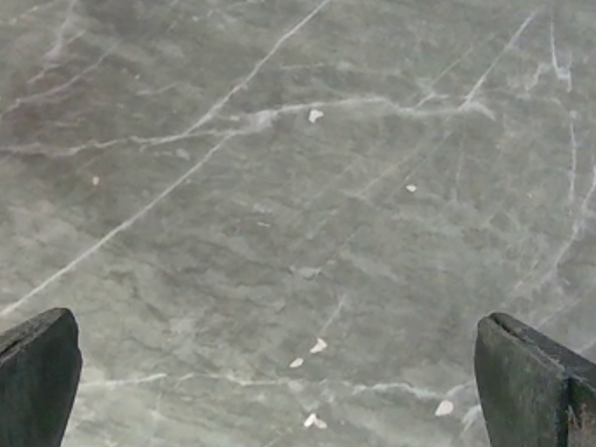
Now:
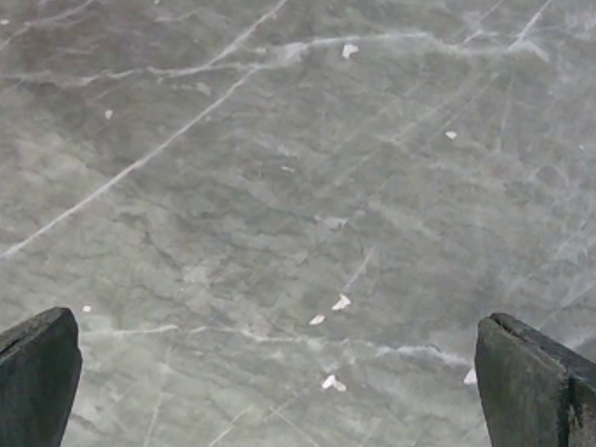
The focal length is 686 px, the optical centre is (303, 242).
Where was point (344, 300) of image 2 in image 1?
[321, 343]
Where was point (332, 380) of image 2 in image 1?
[313, 418]
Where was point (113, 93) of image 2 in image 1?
[100, 160]
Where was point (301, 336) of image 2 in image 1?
[282, 379]
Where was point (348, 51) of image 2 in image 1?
[314, 116]
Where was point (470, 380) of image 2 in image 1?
[441, 411]
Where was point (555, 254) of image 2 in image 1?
[511, 293]
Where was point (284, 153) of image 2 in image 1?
[259, 211]
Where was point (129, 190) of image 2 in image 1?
[117, 249]
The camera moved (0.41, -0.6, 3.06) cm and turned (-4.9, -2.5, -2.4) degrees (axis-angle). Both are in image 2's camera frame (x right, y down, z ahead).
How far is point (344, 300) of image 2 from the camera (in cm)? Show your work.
In image 1: (321, 343)
Lens distortion: small
Corrected for the turn = (321, 343) rotated by (4.9, 2.5, 2.4) degrees = (348, 285)
Parallax in y = 285 - 300 = -15 px
Pixels from centre = 285 - 242 = 43 px
Depth = (focal length * move down - pixels from centre * move ahead) / parallax = (686 * (-0.6) - 43 * 3.06) / (-15) = (-411.6 - 131.58) / (-15) = -543.18 / (-15) = 36.2 cm
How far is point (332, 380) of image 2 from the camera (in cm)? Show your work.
In image 1: (313, 418)
Lens distortion: small
Corrected for the turn = (313, 418) rotated by (4.9, 2.5, 2.4) degrees = (336, 358)
Parallax in y = 358 - 380 = -22 px
Pixels from centre = 358 - 242 = 116 px
Depth = (focal length * move down - pixels from centre * move ahead) / parallax = (686 * (-0.6) - 116 * 3.06) / (-22) = (-411.6 - 354.96) / (-22) = -766.56 / (-22) = 34.8 cm
